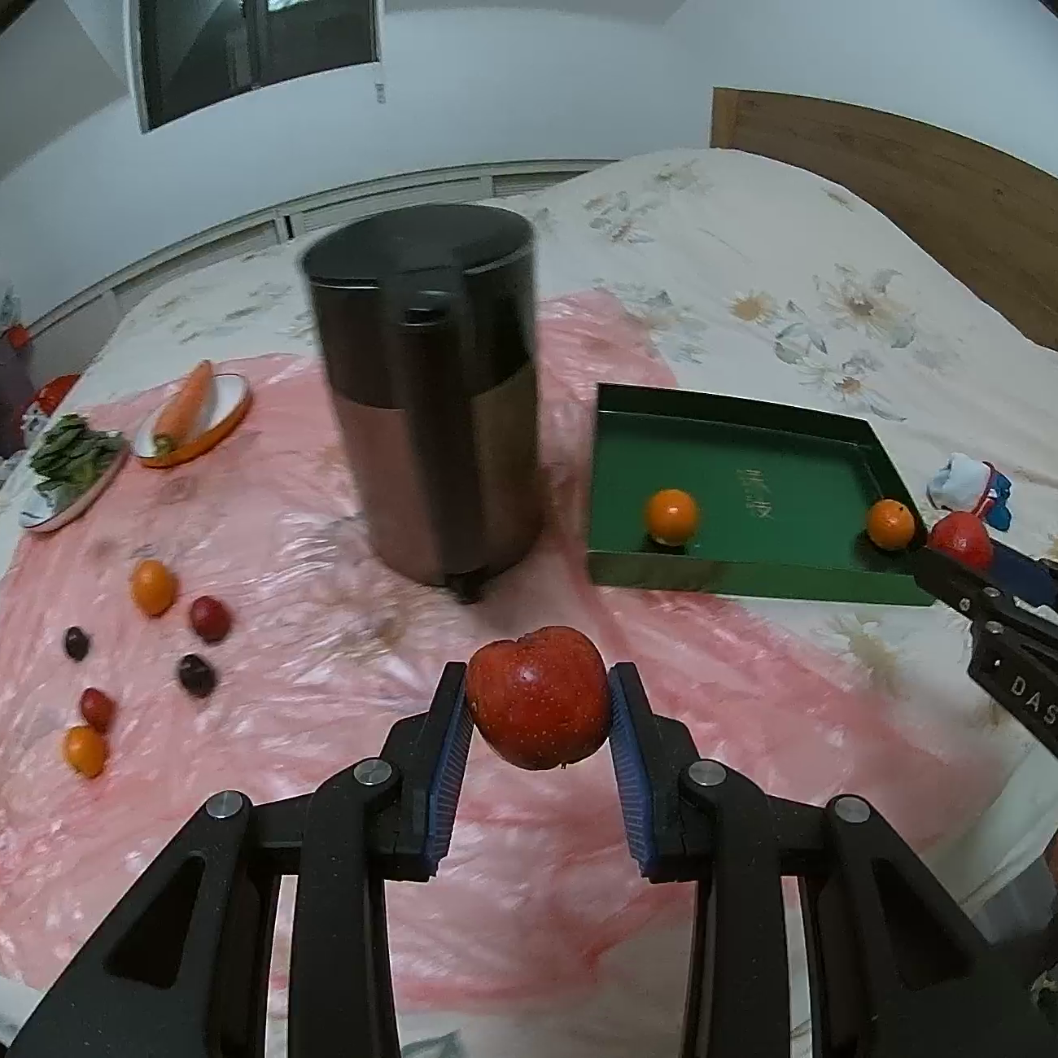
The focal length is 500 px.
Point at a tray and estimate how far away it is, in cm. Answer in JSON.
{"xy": [802, 583], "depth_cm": 31.5}
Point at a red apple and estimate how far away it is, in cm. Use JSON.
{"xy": [538, 706], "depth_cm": 9.6}
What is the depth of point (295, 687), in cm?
27.8
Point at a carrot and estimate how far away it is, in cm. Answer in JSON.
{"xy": [190, 404], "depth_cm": 47.3}
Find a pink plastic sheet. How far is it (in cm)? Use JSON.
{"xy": [306, 587], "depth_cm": 33.4}
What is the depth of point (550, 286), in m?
0.711
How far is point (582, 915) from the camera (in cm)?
18.9
